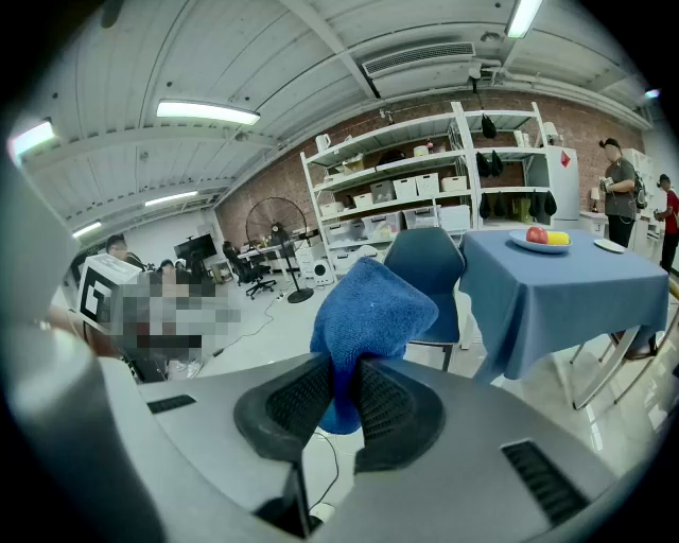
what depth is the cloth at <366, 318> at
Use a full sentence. The camera depth at the cloth at <366, 318> is 11 cm.
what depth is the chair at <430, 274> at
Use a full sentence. The camera depth at the chair at <430, 274> is 85 cm.
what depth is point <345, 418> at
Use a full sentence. The camera depth at point <345, 418> is 10 cm.
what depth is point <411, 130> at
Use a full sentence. The camera depth at point <411, 130> is 146 cm.
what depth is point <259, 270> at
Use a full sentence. The camera depth at point <259, 270> is 278 cm.
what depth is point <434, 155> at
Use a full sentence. The camera depth at point <434, 155> is 131 cm.
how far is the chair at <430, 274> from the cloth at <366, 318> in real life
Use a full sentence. The vector from the cloth at <366, 318> to the chair at <430, 274> has a length of 89 cm.
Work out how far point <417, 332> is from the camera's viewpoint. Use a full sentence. The distance between the lens and point <417, 332> is 11 cm.
